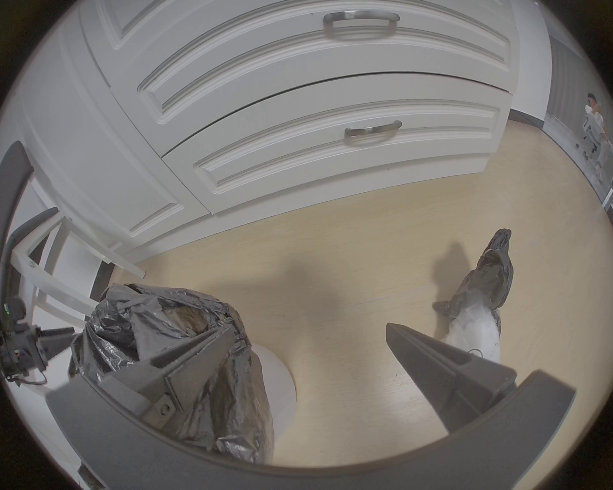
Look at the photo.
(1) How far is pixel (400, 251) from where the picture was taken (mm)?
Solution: Around 296 millimetres
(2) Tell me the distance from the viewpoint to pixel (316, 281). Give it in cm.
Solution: Around 31.3 centimetres
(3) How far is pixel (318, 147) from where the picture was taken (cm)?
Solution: Around 27.9 centimetres
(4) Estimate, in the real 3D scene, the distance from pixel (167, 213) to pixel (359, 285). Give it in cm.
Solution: Around 49.8 centimetres
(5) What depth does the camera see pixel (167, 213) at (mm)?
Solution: Around 356 millimetres
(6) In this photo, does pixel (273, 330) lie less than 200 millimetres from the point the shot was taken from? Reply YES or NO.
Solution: NO
